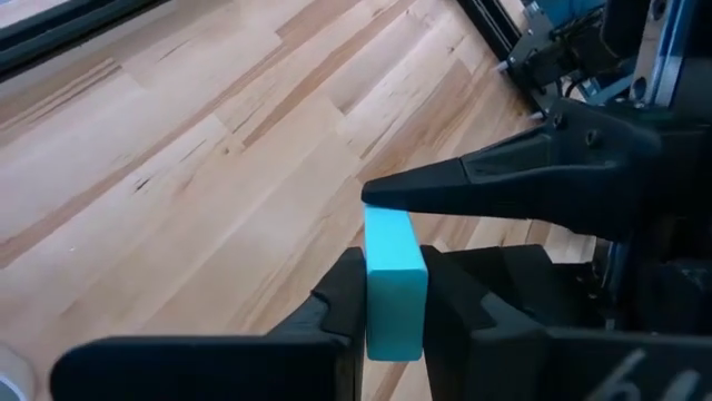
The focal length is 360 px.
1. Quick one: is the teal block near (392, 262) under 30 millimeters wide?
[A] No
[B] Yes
B
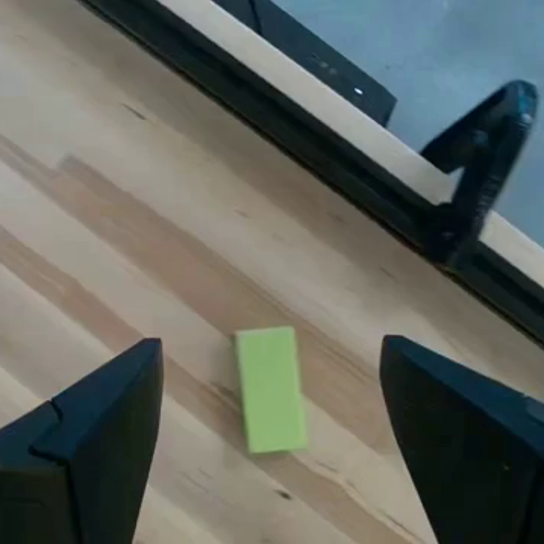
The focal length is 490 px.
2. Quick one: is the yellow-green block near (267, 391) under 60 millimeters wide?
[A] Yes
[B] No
A
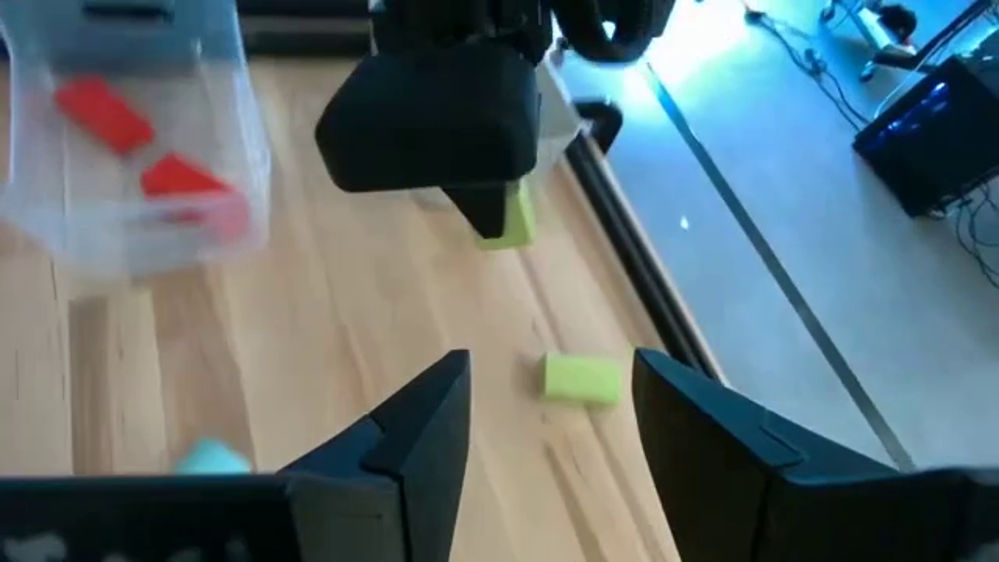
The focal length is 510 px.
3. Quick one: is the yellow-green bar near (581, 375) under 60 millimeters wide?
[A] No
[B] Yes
B
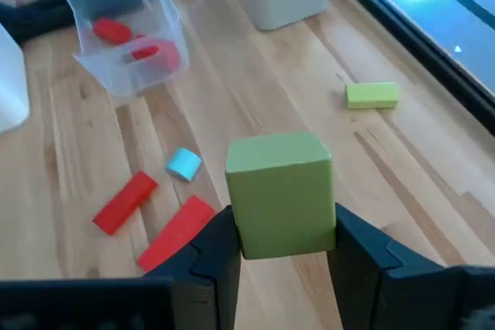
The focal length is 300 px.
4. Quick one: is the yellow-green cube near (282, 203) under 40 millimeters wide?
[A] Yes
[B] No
A
